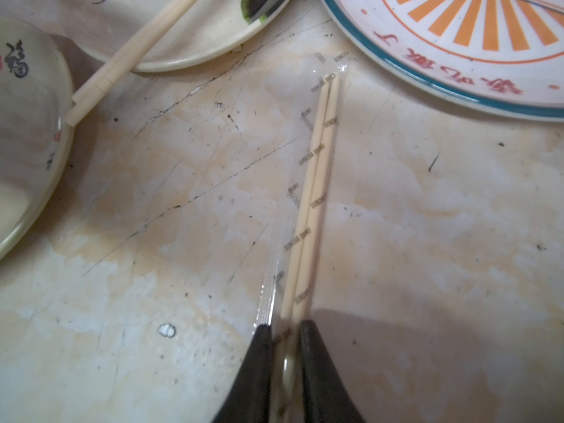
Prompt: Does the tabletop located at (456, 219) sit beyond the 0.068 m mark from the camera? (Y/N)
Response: Y.

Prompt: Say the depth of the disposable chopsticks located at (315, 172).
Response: Around 0.117 m.

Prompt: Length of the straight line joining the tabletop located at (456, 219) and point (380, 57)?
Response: Roughly 0.076 m.

